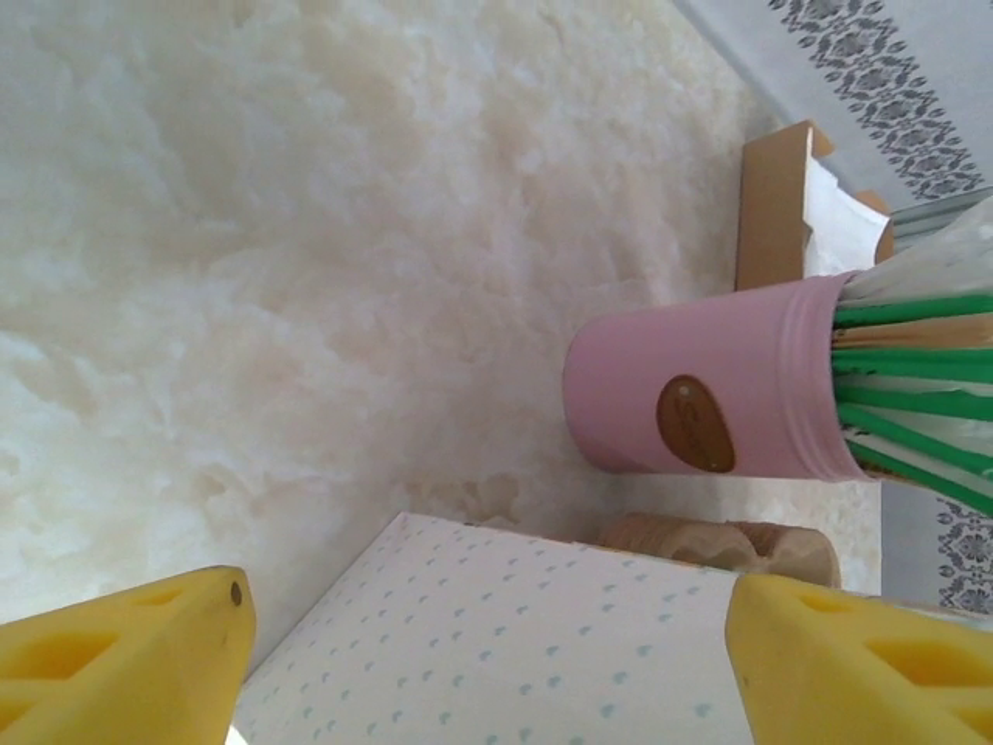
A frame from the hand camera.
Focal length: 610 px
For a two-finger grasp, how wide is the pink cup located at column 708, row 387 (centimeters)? 9.2 centimeters
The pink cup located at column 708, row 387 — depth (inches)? 11.9 inches
